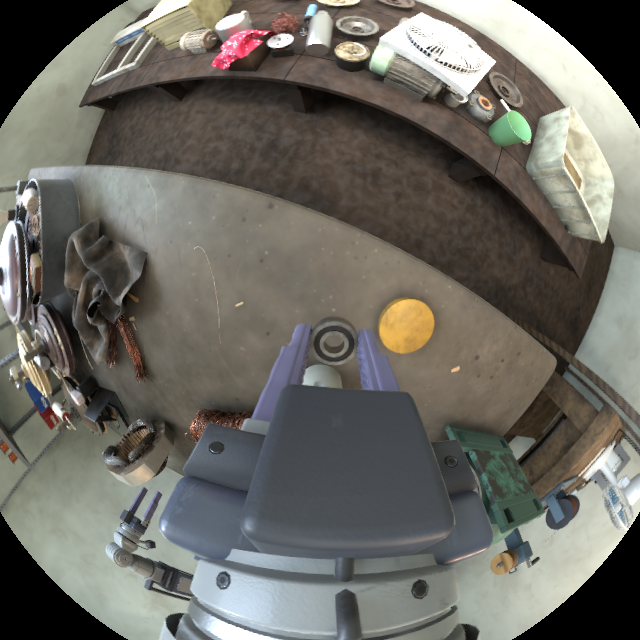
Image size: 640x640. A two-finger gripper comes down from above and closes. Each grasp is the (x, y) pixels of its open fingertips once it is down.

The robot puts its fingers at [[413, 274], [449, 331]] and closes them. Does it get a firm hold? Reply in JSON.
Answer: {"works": false, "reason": "slips"}

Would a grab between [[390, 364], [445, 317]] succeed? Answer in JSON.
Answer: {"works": false, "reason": "slips"}

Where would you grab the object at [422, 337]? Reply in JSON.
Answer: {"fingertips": [[374, 347], [434, 300]]}

